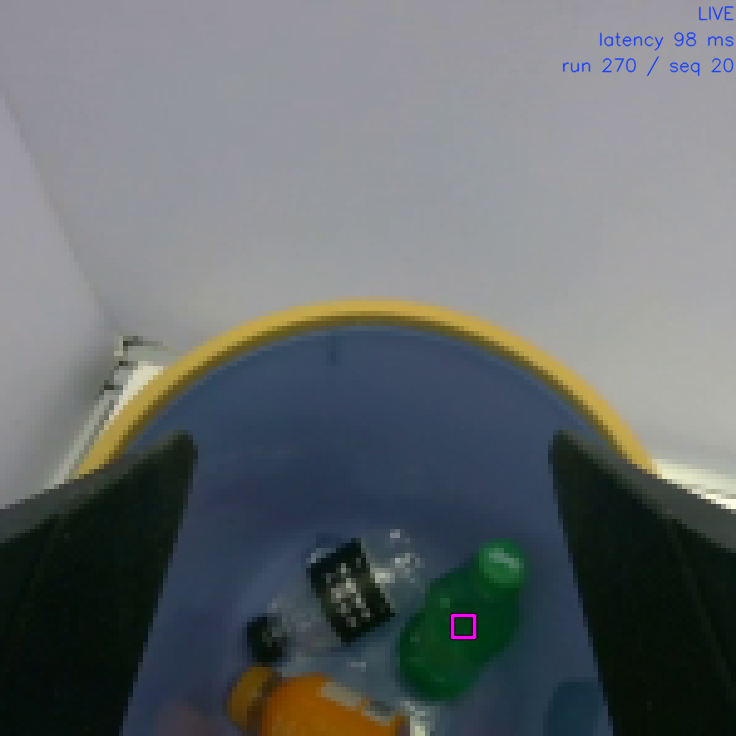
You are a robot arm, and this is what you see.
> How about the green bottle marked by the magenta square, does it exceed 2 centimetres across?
Yes.
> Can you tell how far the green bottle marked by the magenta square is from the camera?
35.7 centimetres.
